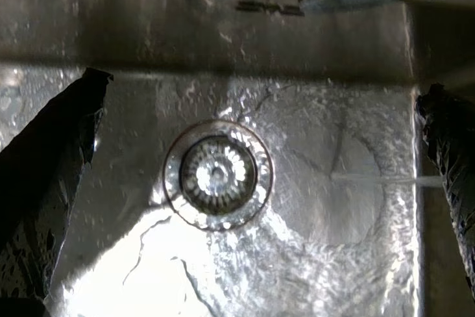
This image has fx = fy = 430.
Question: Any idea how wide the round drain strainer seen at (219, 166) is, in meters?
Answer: 0.113 m

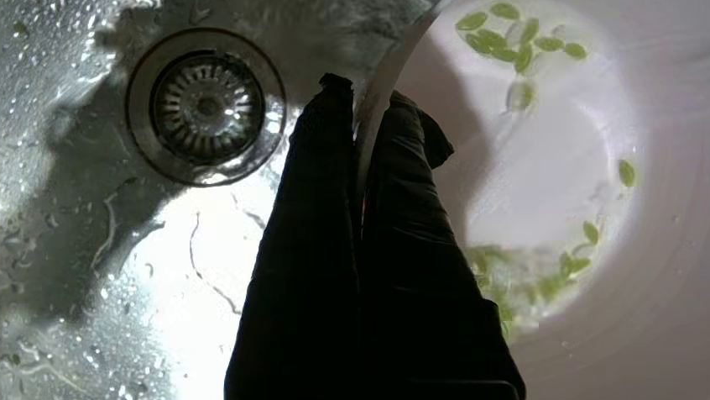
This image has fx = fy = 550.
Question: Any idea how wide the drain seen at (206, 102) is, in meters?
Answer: 0.112 m

